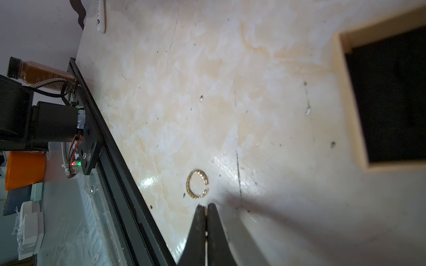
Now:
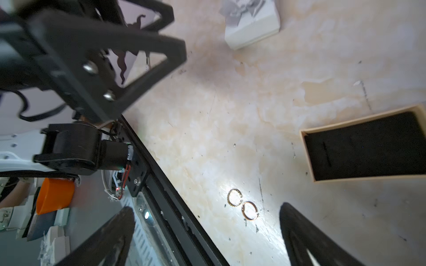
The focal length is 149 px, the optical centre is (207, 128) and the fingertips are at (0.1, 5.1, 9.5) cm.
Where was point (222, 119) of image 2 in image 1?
[185, 57]
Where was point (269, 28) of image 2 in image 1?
out of view
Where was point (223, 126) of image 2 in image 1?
[186, 68]
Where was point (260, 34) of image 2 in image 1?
out of view
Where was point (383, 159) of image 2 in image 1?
out of view
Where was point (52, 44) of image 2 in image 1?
out of view
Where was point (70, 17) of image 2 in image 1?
out of view
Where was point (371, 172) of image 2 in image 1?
out of view
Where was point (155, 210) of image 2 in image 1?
[107, 193]
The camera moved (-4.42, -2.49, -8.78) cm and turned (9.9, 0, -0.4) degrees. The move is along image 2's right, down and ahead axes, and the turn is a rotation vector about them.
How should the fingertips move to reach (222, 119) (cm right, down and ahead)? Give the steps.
In image 1: (185, 57)
Lens distortion: small
With the camera's turn undone = (185, 57) rotated by (-9.9, 0, 0.4) degrees = (187, 86)
Disparity in x = 187 − 222 = -35 px
Pixels from centre = 187 − 207 = -20 px
Depth = (focal length × move right − pixels from centre × move ahead) / disparity = (149 × (-4.42) − (-20) × (-8.78)) / (-35) = (-658.58 − 175.6) / (-35) = -834.18 / (-35) = 23.8 cm
Right of the camera ≈ 2.3 cm
Down from the camera ≈ -1.2 cm
Offset = (right, down, depth) − fingertips = (2.3, -1.2, 23.8) − (0.1, 5.1, 9.5) = (2.2, -6.3, 14.3) cm
Between the fingers? no
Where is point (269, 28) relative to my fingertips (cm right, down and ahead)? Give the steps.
In image 1: out of view, so can't triangulate
Depth ≈ 20.7 cm
Right of the camera ≈ 8.7 cm
Down from the camera ≈ -12.9 cm
Offset = (right, down, depth) − fingertips = (8.7, -12.9, 20.7) − (0.1, 5.1, 9.5) = (8.6, -18.0, 11.2) cm
Between the fingers? no
